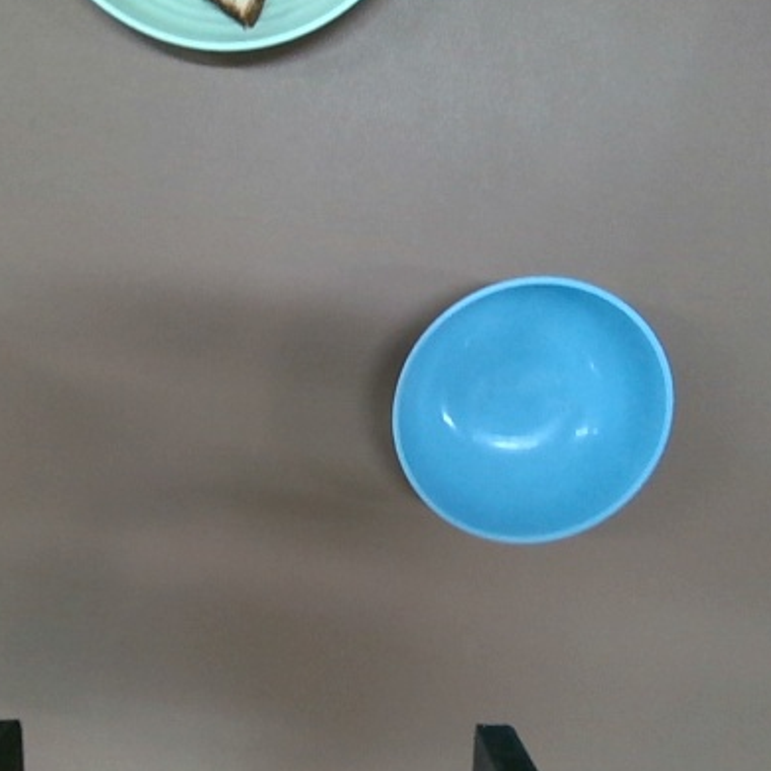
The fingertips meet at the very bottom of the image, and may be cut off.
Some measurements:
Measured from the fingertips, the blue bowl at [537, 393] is 30 cm away.
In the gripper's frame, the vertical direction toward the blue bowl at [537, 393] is up.
